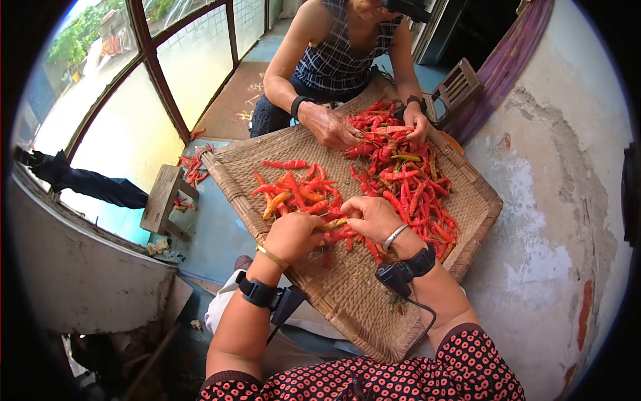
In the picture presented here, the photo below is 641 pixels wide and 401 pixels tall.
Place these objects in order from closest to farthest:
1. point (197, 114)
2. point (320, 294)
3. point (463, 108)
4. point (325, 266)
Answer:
point (320, 294), point (325, 266), point (463, 108), point (197, 114)

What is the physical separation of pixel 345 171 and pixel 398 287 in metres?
0.33

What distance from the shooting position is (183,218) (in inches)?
29.90

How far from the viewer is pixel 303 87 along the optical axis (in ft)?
2.34

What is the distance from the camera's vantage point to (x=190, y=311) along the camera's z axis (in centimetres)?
56.3

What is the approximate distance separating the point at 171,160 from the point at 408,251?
1053mm

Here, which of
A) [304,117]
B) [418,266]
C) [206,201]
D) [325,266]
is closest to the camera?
[418,266]

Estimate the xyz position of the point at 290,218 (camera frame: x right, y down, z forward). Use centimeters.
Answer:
(-5.5, 3.7, 31.9)

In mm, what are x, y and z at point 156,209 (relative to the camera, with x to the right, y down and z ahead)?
(-623, 54, 568)

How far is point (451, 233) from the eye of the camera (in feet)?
1.70

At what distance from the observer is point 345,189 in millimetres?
508

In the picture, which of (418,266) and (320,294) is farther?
(320,294)

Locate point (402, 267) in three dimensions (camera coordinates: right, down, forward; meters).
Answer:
(0.120, 0.113, 0.289)

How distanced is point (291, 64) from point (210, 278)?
83.3cm

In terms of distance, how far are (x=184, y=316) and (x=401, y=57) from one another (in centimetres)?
121.7

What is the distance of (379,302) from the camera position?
0.40 metres

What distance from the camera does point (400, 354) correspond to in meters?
0.26

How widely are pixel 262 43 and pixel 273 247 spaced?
197.0 centimetres

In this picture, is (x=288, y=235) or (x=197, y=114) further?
(x=197, y=114)

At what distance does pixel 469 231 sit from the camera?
1.667ft

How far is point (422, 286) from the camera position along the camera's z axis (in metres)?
0.28

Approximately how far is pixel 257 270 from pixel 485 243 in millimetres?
818

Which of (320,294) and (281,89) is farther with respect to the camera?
(281,89)
